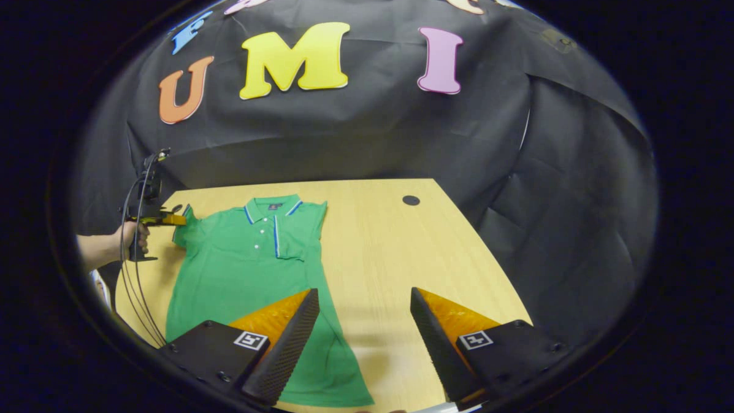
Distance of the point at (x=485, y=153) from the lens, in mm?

644

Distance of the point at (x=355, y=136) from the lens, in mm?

590

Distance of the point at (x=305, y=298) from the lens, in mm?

124

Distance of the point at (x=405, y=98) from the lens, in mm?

517

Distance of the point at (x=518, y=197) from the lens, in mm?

659

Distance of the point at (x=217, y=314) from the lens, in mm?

231

